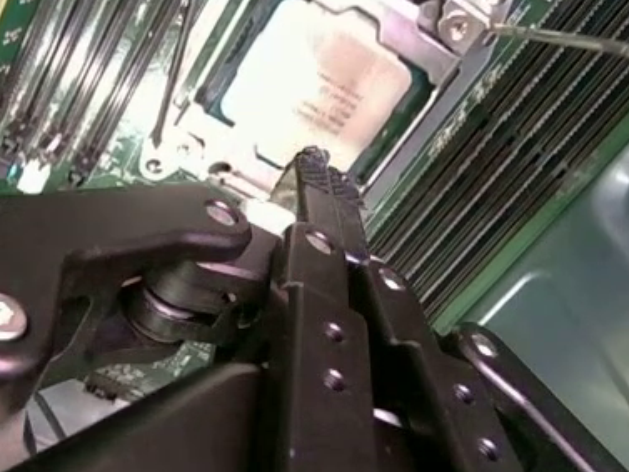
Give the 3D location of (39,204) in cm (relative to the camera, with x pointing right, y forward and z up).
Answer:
(-3.8, 8.9, 0.4)

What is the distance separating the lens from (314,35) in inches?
7.03

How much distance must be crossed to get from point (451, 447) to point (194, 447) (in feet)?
0.106

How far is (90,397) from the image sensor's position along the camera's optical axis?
25.3 cm

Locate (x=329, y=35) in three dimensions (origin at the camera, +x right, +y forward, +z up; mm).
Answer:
(4, 179, 54)

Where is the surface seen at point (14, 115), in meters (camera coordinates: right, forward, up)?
(-0.087, 0.185, 0.035)

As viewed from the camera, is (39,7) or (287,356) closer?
(287,356)

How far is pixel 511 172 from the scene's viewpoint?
20.8 cm

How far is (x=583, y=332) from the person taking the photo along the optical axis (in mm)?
190

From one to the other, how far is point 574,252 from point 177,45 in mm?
133

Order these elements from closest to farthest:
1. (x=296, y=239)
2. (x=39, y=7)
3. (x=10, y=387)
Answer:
(x=10, y=387) → (x=296, y=239) → (x=39, y=7)

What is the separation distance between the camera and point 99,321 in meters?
0.099

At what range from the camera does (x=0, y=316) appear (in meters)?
0.068

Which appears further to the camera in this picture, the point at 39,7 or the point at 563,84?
the point at 563,84

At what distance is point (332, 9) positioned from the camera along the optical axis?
0.176 m

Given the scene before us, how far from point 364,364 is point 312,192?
6.3cm

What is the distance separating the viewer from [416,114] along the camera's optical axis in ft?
0.638

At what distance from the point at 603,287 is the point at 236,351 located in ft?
0.410

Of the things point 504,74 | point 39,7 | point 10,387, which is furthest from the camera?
point 504,74

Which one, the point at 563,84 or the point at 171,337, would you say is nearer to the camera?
the point at 171,337

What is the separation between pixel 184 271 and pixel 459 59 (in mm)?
116

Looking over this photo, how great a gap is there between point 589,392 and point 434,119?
8.6 centimetres

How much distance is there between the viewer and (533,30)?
0.170 m
